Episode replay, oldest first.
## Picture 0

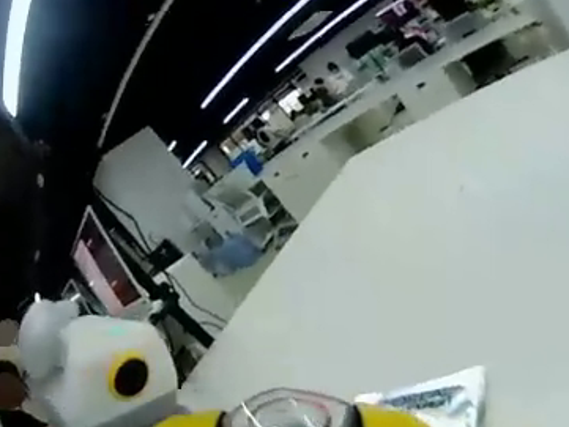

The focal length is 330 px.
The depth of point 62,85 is 2874 millimeters.
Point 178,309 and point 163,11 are 3173 millimeters apart.
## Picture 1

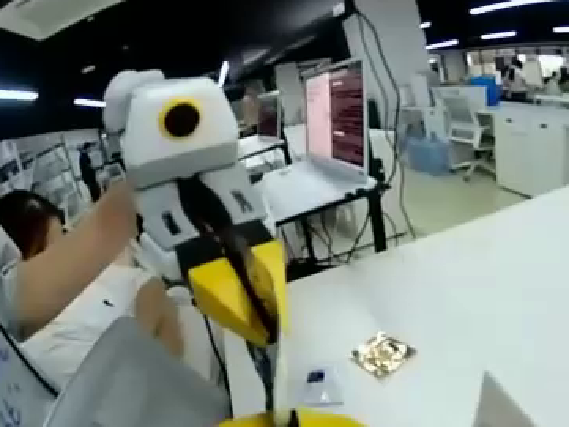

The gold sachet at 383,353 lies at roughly 377 millimeters from the camera.
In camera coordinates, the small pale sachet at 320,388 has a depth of 350 millimeters.
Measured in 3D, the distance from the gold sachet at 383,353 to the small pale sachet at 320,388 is 93 millimeters.
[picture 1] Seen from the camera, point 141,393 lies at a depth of 276 millimeters.
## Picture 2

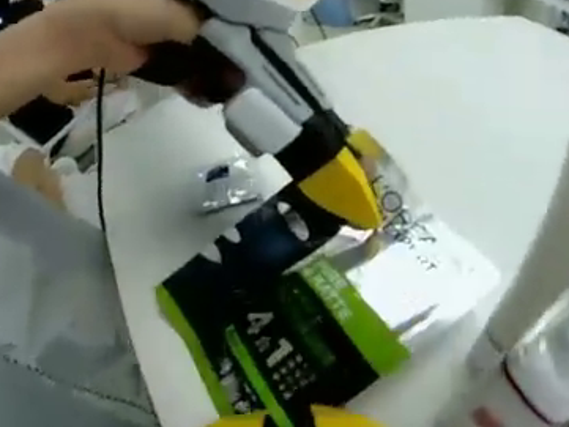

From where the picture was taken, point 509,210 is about 199 millimeters away.
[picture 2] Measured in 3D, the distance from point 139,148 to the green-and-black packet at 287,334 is 300 millimeters.
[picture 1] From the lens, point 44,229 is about 501 millimeters away.
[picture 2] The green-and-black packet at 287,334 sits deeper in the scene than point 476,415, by 71 millimeters.
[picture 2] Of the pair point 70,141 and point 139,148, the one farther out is point 70,141.
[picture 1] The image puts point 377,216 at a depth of 811 millimeters.
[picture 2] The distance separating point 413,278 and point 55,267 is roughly 250 millimeters.
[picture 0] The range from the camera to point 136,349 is 143 millimeters.
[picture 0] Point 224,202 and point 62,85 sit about 2400 millimeters from each other.
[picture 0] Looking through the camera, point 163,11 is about 2740 millimeters away.
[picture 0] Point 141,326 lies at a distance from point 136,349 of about 15 millimeters.
